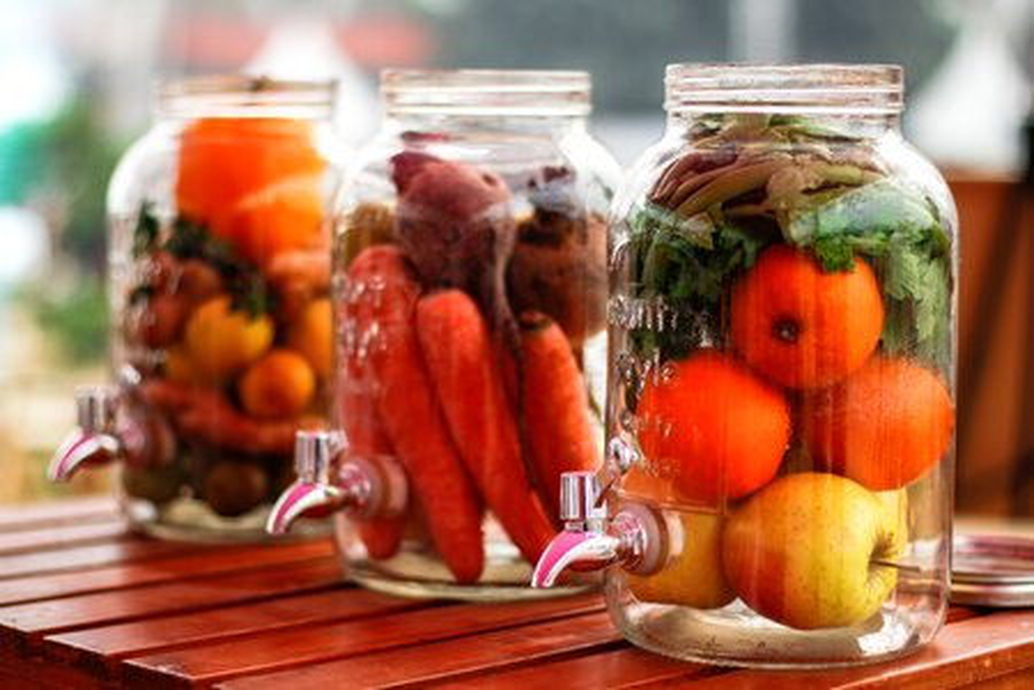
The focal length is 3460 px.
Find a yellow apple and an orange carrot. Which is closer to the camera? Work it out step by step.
Yellow apple: pixel (814, 550), depth ~ 147.0 cm
Orange carrot: pixel (410, 403), depth ~ 165.6 cm
Depths: 147.0 < 165.6
Answer: yellow apple
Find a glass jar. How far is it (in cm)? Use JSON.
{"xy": [775, 378], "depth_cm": 148.3}
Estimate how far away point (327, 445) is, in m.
1.66
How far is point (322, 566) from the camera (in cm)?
175.3
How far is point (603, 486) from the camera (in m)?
1.54
